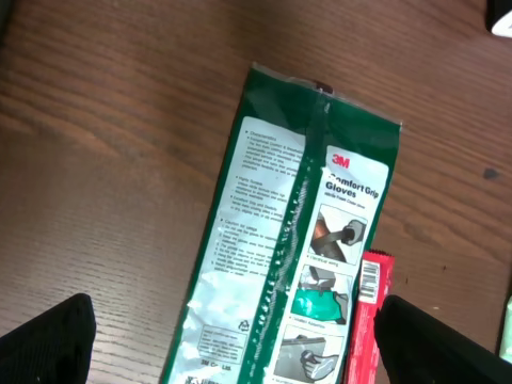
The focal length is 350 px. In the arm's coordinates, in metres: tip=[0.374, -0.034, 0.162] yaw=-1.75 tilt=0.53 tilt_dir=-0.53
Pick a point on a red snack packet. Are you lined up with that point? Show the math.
Red snack packet: at (378, 261)
Going straight down, the gripper lands at: (186, 242)
Gap right in the picture ≈ 0.156 m
Gap up in the picture ≈ -0.016 m
Picture right, in the arm's axes = (cos(yaw), sin(yaw)) = (cos(-1.75), sin(-1.75)) = (-0.178, -0.984)
Picture up, in the arm's axes = (-sin(yaw), cos(yaw)) = (0.984, -0.178)
Move = gap right × picture right + gap up × picture up = 0.156 × (-0.178, -0.984) + (-0.016) × (0.984, -0.178) = (-0.044, -0.151) m
New position = tip + move = (0.374, -0.034) + (-0.044, -0.151) = (0.330, -0.185) m
Distance to move = √((-0.044)² + (-0.151)²) = 0.157 m
Lined up (within 0.02 m)? 0.157 ≥ 0.02, so no
